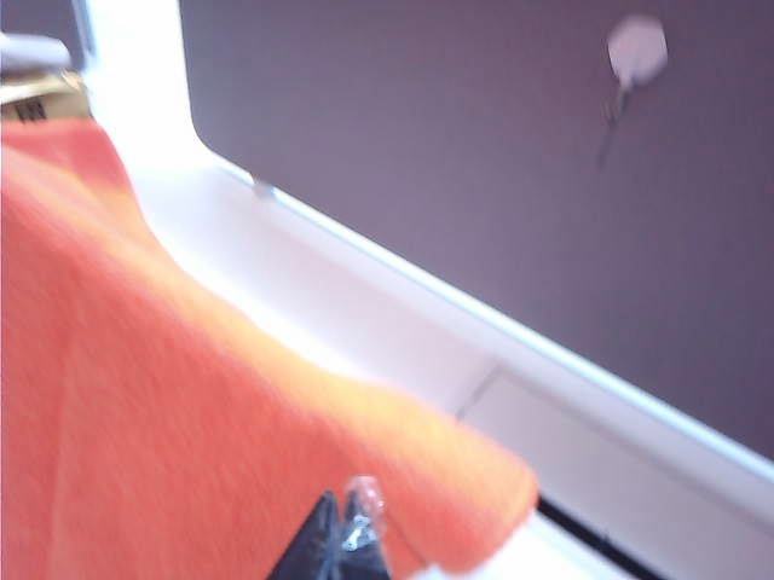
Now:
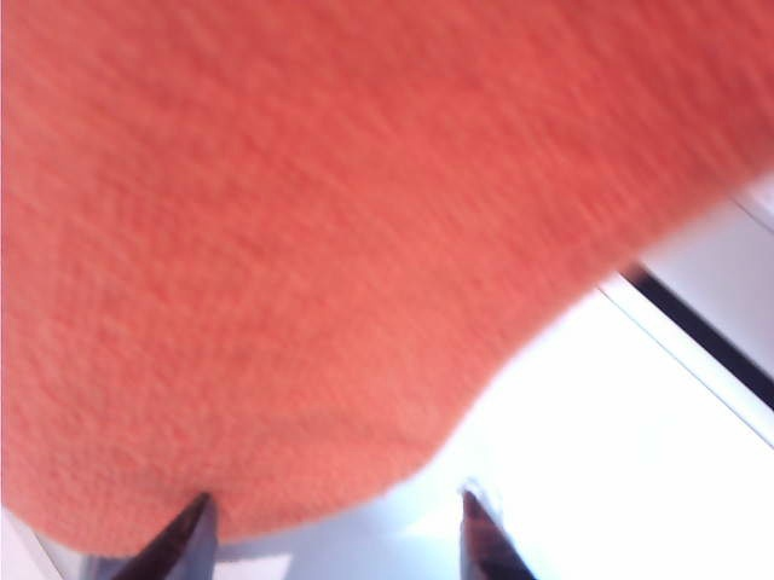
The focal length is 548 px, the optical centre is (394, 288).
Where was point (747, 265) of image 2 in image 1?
[571, 451]
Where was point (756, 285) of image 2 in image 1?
[579, 466]
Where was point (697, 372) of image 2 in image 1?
[547, 543]
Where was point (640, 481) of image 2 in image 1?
out of view
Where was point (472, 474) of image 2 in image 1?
out of view
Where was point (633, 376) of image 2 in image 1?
[506, 557]
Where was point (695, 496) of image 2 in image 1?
out of view
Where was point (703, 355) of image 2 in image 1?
[549, 529]
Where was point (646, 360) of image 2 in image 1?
[513, 543]
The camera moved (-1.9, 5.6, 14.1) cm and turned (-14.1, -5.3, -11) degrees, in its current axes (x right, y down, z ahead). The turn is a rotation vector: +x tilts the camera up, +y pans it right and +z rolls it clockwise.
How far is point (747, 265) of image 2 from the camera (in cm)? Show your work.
Same point in image 1: (571, 451)
Lens distortion: small
Without the rotation = (571, 451) rotated by (14.1, 5.3, 11) degrees = (597, 350)
Shift in x = 597 - 747 = -150 px
Pixels from centre = 597 - 394 = 203 px
Depth = (focal length * move right - pixels from centre * move ahead) / shift = (548 * (-1.9) - 203 * 14.1) / (-150) = (-1041.2 - 2862.3) / (-150) = -3903.5 / (-150) = 26.0 cm
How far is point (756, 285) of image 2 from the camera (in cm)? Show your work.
Same point in image 1: (579, 466)
Lens distortion: small
Without the rotation = (579, 466) rotated by (14.1, 5.3, 11) degrees = (601, 365)
Shift in x = 601 - 756 = -155 px
Pixels from centre = 601 - 394 = 207 px
Depth = (focal length * move right - pixels from centre * move ahead) / shift = (548 * (-1.9) - 207 * 14.1) / (-155) = (-1041.2 - 2918.7) / (-155) = -3959.9 / (-155) = 25.5 cm
